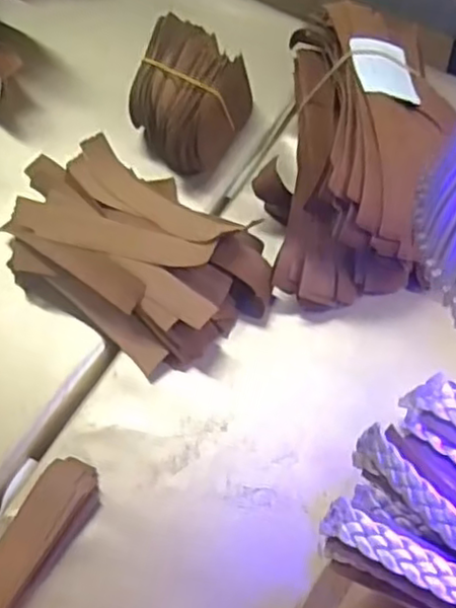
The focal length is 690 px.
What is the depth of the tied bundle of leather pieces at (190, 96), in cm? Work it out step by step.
Edge pixels: (241, 56), (166, 166)
True size ≈ 8.3 cm
Apparent size = √((241 − 166)² + (166 − 56)²) = 133 px
Depth = focal length × true size / apparent size = 690 × 8.3 / 133 = 43.1 cm
